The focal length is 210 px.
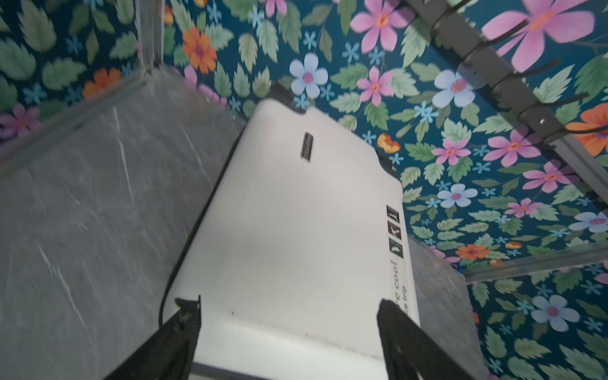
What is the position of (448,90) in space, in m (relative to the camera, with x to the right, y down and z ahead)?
(0.315, -0.193, 0.426)

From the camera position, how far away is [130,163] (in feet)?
1.27

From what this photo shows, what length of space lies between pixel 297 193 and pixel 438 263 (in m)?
0.72

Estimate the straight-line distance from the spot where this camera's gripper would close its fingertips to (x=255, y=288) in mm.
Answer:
107

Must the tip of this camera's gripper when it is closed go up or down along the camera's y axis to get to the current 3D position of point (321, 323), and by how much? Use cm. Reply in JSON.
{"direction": "down", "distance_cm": 6.8}

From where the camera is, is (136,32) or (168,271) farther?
(136,32)

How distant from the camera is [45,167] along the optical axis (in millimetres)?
326

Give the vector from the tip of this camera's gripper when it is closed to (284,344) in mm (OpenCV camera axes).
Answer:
(-6, 73, 90)

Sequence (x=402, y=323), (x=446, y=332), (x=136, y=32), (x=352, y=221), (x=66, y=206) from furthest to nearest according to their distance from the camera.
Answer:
1. (x=446, y=332)
2. (x=136, y=32)
3. (x=66, y=206)
4. (x=352, y=221)
5. (x=402, y=323)

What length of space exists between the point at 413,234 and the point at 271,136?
666mm

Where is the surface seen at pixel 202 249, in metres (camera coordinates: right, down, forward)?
(-0.081, 0.047, 0.190)

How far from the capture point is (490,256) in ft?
2.33

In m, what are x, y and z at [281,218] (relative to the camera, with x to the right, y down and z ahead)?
(-0.013, 0.027, 0.237)

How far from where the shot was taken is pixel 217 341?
168 millimetres

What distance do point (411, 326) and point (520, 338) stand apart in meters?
0.90

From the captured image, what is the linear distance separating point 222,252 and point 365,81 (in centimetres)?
44.4

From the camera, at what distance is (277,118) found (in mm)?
307

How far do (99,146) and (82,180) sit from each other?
0.224 ft

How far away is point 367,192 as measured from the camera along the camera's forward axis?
0.33m

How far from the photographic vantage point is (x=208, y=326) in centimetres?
8.2

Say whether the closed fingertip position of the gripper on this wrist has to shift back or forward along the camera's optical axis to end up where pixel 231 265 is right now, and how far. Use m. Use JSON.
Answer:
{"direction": "forward", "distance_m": 0.096}

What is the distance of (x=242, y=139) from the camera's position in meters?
0.28

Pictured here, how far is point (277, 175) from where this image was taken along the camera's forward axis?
260 millimetres

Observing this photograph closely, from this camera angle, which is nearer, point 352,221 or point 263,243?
point 263,243

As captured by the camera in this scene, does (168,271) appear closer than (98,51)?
Yes

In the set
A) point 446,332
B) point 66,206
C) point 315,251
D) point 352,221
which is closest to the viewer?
point 315,251

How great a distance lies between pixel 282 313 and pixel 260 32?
0.49m
